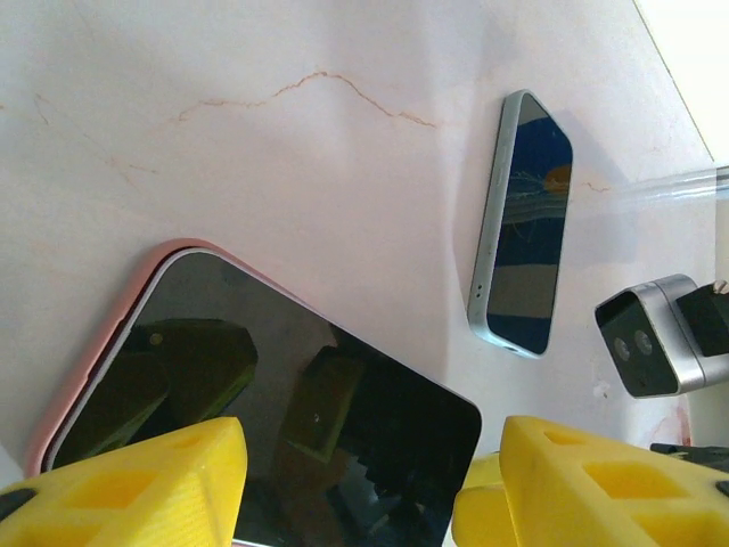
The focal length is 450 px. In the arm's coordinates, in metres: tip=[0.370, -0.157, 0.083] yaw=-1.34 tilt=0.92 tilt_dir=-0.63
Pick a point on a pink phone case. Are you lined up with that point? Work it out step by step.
Pink phone case: pixel (62, 403)
Spot straight below the gripper: (235, 402)
Gap right in the image: about -0.044 m
Gap up in the image: about 0.004 m
Image right, in the arm's axes = (cos(yaw), sin(yaw)) = (cos(-1.34), sin(-1.34)) = (0.229, -0.973)
Image up, in the arm's axes = (-sin(yaw), cos(yaw)) = (0.973, 0.229)
Move = gap right * image right + gap up * image up = -0.044 * (0.229, -0.973) + 0.004 * (0.973, 0.229) = (-0.006, 0.044) m
Target = tip + move = (0.370, -0.157) + (-0.006, 0.044) = (0.364, -0.113) m
Distance to move = sqrt((-0.006)^2 + 0.044^2) = 0.044 m
Lined up (within 0.02 m)? 0.044 >= 0.02, so no
